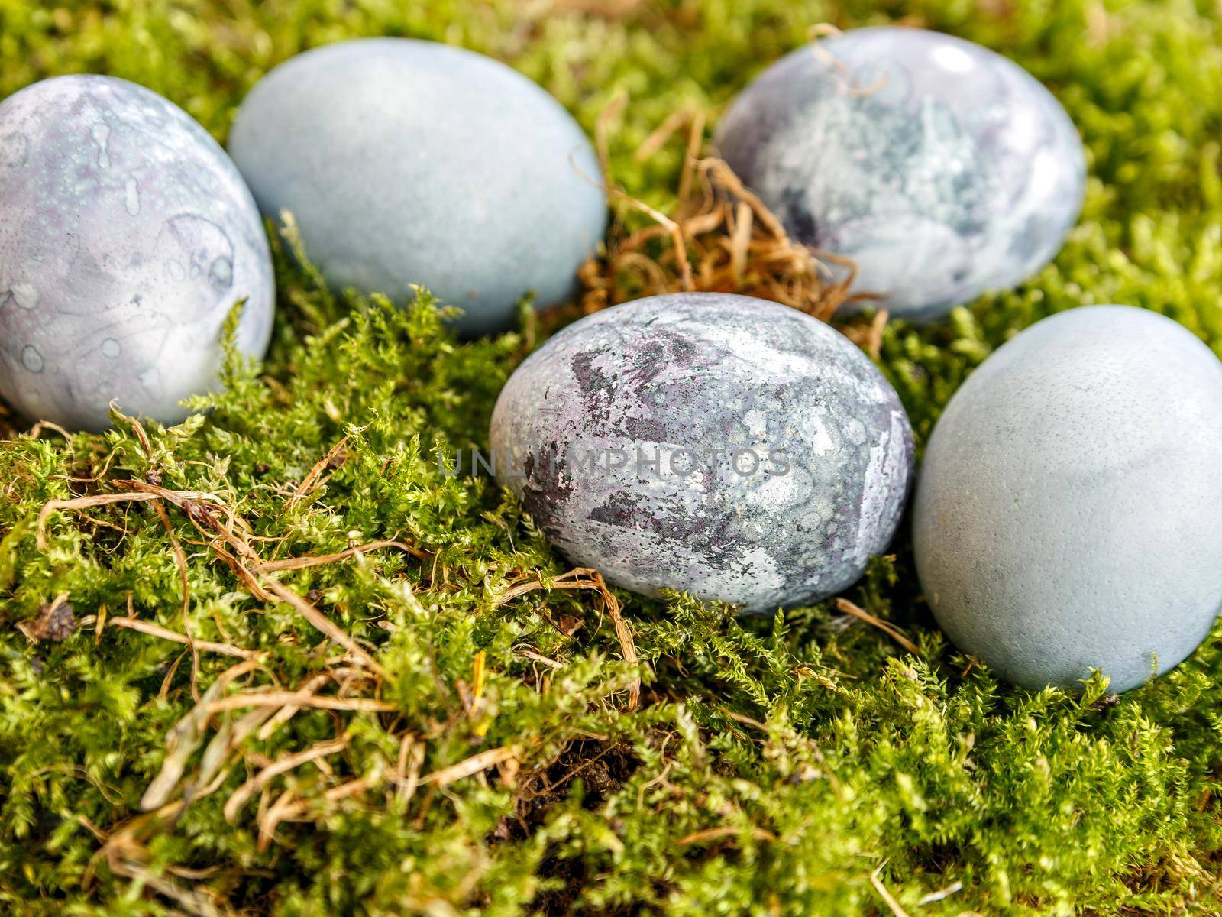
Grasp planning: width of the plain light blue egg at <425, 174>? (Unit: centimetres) My estimate is 3.8 centimetres.
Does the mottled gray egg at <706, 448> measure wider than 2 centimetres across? Yes.
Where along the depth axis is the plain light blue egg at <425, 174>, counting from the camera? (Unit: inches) 6.4 inches.
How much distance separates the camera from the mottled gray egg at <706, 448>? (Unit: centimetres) It's about 13.8 centimetres away.
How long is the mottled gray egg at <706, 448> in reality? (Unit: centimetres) About 5.3 centimetres.
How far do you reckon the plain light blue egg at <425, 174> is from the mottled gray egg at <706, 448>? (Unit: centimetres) Around 6.1 centimetres.
